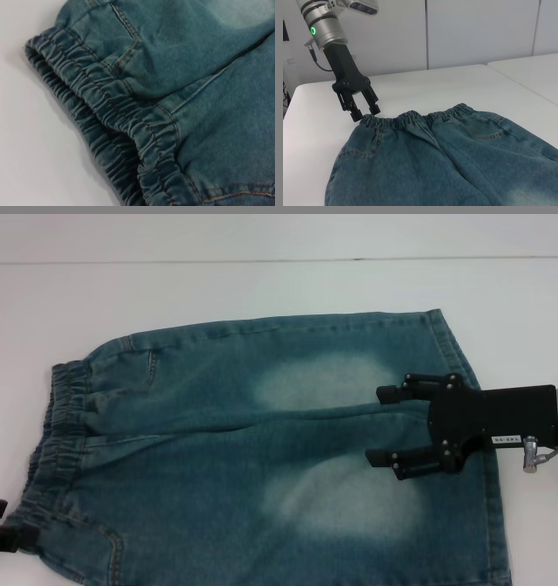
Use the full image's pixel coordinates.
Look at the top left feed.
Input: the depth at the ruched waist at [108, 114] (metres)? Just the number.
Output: 0.235
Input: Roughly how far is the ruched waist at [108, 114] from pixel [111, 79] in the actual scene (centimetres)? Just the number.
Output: 3.6
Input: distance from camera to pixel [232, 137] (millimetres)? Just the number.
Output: 272
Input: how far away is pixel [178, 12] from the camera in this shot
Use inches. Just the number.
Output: 13.4
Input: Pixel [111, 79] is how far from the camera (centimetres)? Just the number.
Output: 25.2
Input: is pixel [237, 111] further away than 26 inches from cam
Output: no
